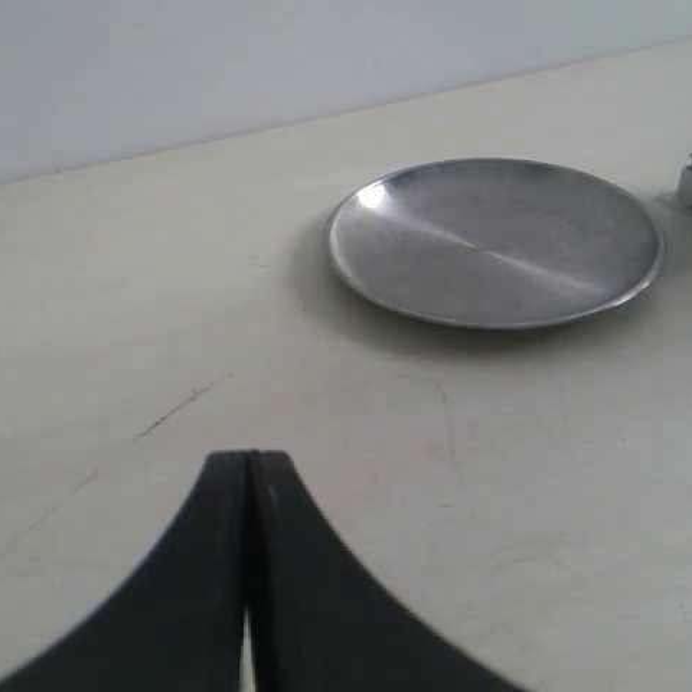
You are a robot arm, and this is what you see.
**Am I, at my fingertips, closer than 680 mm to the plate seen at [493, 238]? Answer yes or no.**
Yes

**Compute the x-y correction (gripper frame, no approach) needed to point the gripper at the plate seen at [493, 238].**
Right: 162 mm, down: 46 mm

